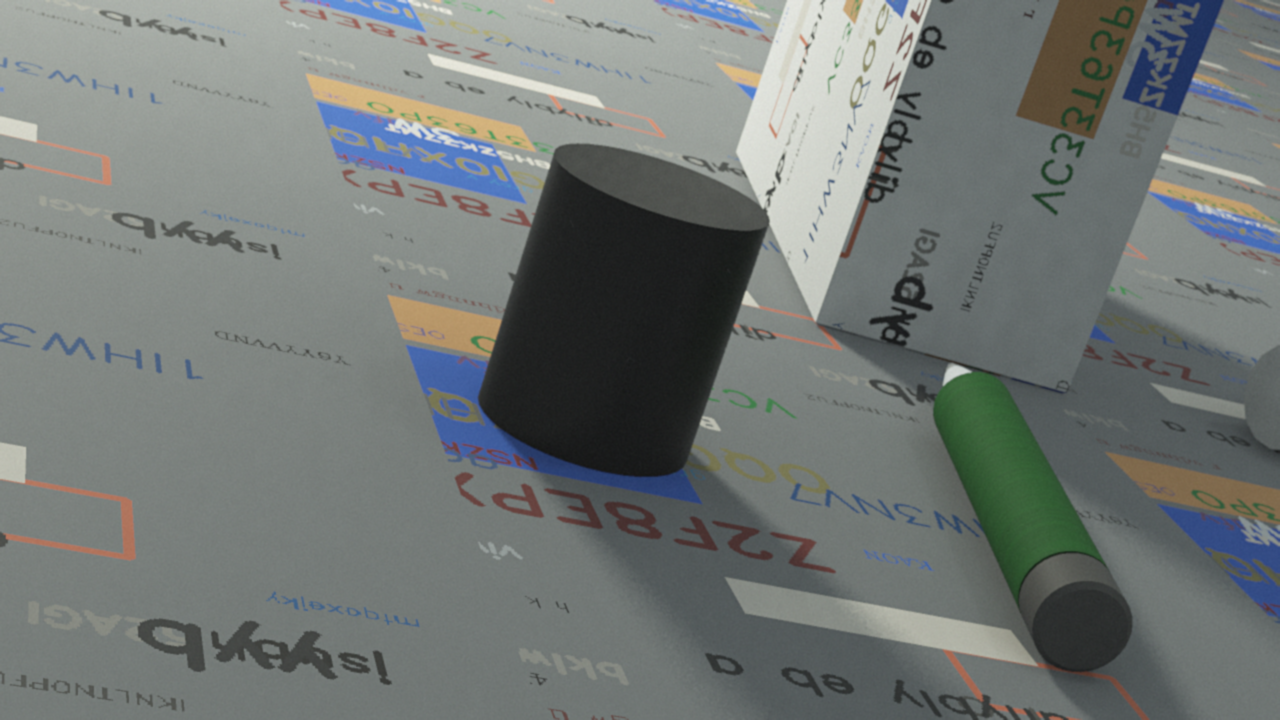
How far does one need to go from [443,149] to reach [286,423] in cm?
20.0

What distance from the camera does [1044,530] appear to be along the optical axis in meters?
0.376

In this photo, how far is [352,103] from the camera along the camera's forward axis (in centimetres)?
56.1

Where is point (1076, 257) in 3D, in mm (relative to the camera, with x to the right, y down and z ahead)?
(98, -23, 503)

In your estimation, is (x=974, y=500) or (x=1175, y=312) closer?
(x=974, y=500)

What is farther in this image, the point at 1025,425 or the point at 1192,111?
the point at 1192,111

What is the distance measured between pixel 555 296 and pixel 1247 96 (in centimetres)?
85.2

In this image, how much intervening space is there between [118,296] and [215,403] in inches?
1.64

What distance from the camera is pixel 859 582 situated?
370 mm

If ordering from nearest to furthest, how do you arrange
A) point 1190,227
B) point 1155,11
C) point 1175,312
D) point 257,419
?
1. point 257,419
2. point 1155,11
3. point 1175,312
4. point 1190,227

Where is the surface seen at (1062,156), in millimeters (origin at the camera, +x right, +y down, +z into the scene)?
(93, -45, 495)

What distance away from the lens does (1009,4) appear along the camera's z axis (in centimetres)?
48.2

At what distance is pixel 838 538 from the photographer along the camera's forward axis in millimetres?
385

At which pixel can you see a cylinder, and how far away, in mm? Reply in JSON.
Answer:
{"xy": [621, 310], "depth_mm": 370}

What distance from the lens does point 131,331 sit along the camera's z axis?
0.373 metres

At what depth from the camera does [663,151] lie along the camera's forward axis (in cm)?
61.9

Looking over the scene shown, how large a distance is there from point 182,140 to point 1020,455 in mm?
196

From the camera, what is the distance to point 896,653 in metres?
0.347
